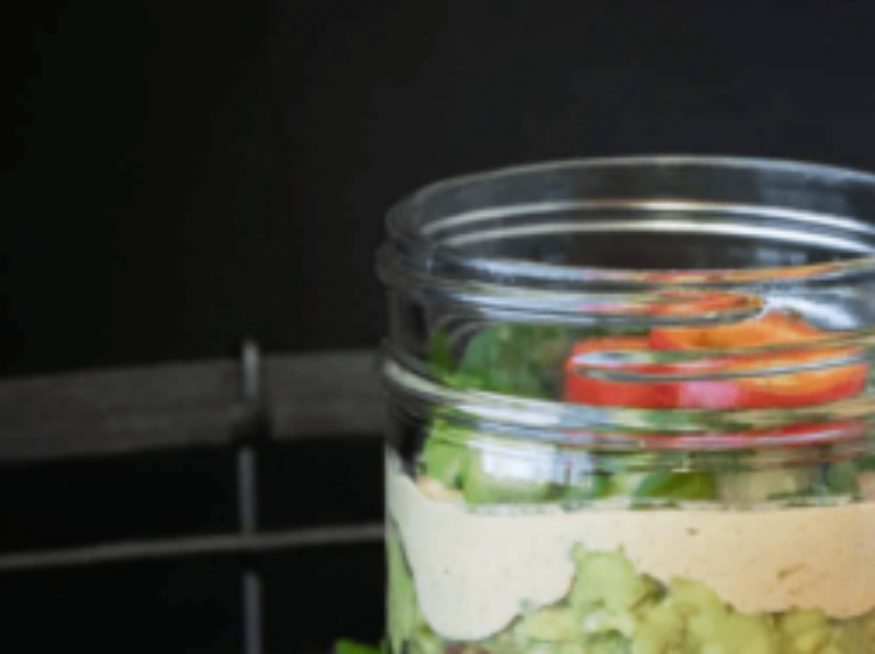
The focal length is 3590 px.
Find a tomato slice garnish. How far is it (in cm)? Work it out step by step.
Position in the image: (719, 393)
Endpoints: (565, 375), (862, 365)
Apparent size = sqrt((862 - 565)**2 + (375 - 365)**2) = 297 px
True size ~ 3.7 cm
Depth = focal length * true size / apparent size = 3590 * 3.7 / 297 = 44.7 cm
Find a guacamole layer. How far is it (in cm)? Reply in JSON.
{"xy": [698, 631], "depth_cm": 44.2}
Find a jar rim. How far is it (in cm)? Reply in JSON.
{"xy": [701, 204], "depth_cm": 51.5}
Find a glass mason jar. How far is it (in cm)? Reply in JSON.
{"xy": [673, 564], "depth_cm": 44.0}
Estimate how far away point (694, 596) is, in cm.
44.1
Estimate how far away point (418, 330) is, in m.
0.466
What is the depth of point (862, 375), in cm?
45.4
